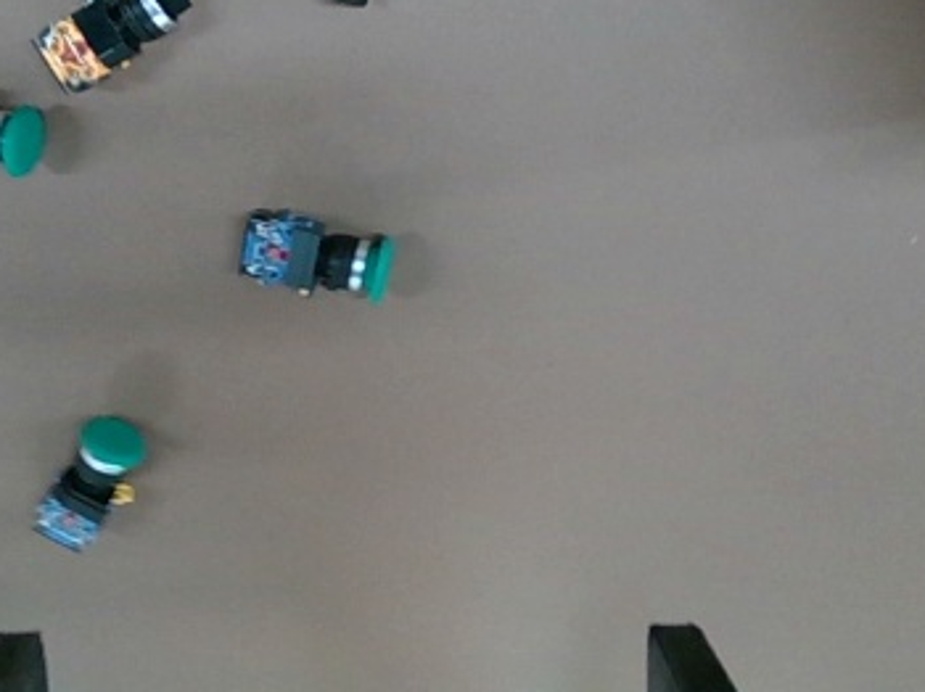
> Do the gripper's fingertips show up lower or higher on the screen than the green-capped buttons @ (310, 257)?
lower
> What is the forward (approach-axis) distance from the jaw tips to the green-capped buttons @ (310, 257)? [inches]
~15.1 inches
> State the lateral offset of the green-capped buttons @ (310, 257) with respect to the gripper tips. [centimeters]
4.1 centimeters to the left
